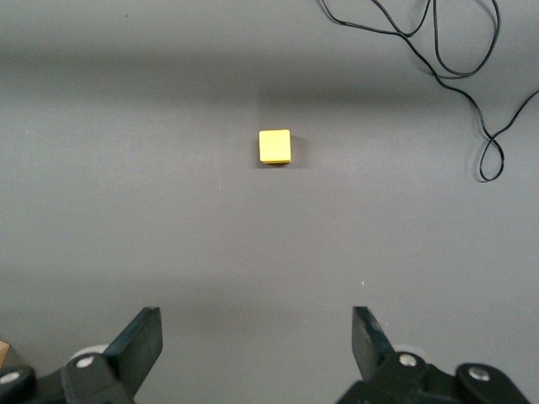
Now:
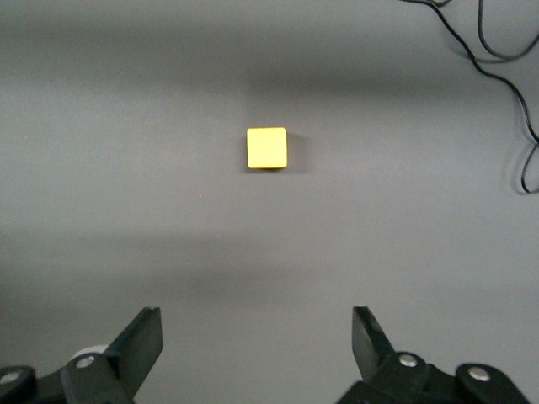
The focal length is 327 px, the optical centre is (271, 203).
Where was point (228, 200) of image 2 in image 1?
[243, 191]
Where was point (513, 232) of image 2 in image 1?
[477, 213]
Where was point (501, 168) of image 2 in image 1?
[464, 161]
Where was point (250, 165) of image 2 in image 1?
[262, 159]
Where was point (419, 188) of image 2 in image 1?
[399, 178]
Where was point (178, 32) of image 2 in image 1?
[204, 58]
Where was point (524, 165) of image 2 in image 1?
[481, 158]
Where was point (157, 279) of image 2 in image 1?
[183, 258]
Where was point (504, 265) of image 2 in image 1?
[472, 241]
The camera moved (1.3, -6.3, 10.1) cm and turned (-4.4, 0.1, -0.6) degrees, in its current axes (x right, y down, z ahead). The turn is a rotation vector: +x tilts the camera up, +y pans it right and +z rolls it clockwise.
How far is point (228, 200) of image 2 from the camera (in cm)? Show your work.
Same point in image 1: (243, 191)
Lens distortion: small
Corrected for the turn = (243, 191) rotated by (4.4, -0.1, 0.6) degrees = (243, 165)
Parallax in y = 165 − 200 = -35 px
Pixels from centre = 165 − 203 = -38 px
Depth = (focal length × move down − pixels from centre × move ahead) / parallax = (327 × (-6.3) − (-38) × 10.1) / (-35) = (-2060.1 − (-383.8)) / (-35) = -1676.3 / (-35) = 47.9 cm
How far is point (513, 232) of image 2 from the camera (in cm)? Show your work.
Same point in image 1: (477, 213)
Lens distortion: small
Corrected for the turn = (477, 213) rotated by (4.4, -0.1, 0.6) degrees = (476, 190)
Parallax in y = 190 − 232 = -42 px
Pixels from centre = 190 − 203 = -13 px
Depth = (focal length × move down − pixels from centre × move ahead) / parallax = (327 × (-6.3) − (-13) × 10.1) / (-42) = (-2060.1 − (-131.3)) / (-42) = -1928.8 / (-42) = 45.9 cm
